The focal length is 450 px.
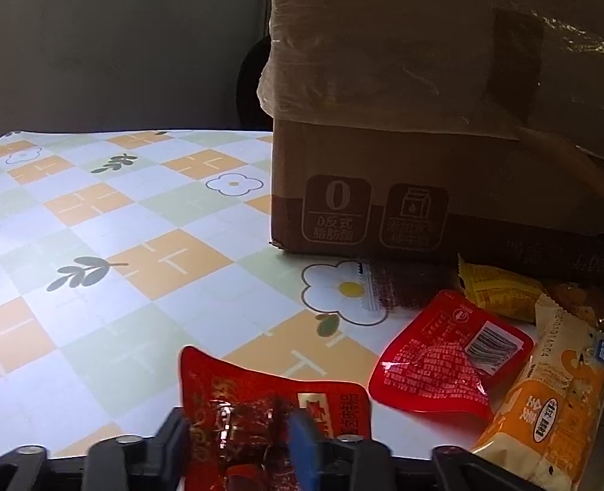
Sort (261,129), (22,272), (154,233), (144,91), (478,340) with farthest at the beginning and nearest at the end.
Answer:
(261,129), (144,91), (154,233), (22,272), (478,340)

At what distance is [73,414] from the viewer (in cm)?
16.1

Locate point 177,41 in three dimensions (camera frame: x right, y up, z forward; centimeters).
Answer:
(-35.5, 63.5, 126.6)

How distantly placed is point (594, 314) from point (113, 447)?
0.885 ft

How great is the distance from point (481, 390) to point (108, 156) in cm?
37.5

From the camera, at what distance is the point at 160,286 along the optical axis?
239 millimetres

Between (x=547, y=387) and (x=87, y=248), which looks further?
(x=87, y=248)

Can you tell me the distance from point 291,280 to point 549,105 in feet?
0.568

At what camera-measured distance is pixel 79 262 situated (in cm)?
25.5

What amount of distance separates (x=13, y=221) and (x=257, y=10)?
4.726ft

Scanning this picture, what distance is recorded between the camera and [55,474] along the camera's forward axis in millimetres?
78

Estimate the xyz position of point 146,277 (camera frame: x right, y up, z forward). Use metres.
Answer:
(-0.087, -0.017, 0.245)

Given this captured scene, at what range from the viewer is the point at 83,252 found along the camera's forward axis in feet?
0.865

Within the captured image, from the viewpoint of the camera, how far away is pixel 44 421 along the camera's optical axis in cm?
15.5

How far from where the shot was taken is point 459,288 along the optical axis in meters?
0.252

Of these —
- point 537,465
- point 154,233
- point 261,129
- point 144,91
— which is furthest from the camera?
point 261,129

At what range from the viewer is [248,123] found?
1454 millimetres

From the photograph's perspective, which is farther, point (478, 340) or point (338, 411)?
point (478, 340)

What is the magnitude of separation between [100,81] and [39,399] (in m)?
1.152

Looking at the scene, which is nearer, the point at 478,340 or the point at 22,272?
the point at 478,340

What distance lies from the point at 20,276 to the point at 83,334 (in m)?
0.077

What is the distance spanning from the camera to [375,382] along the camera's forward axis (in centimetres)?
18.8

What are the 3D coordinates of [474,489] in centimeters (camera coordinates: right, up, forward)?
(3.9, -5.0, 8.3)
